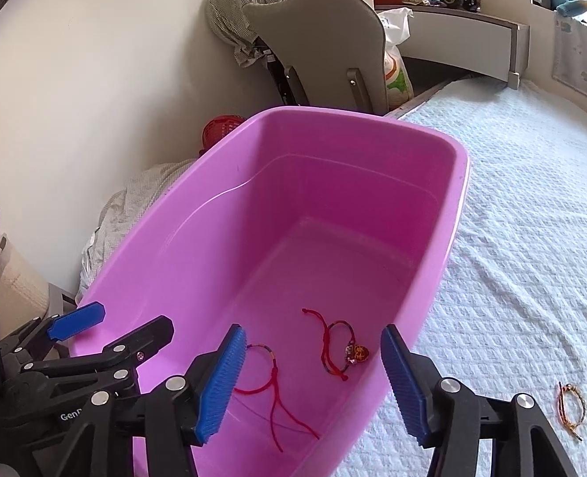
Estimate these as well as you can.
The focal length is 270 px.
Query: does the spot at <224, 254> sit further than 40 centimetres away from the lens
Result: No
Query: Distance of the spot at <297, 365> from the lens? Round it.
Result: 30 centimetres
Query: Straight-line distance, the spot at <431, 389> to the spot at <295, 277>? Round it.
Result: 31 centimetres
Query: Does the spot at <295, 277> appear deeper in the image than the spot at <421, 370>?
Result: Yes
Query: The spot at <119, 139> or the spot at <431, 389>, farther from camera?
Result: The spot at <119, 139>
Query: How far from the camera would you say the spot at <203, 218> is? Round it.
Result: 30 centimetres
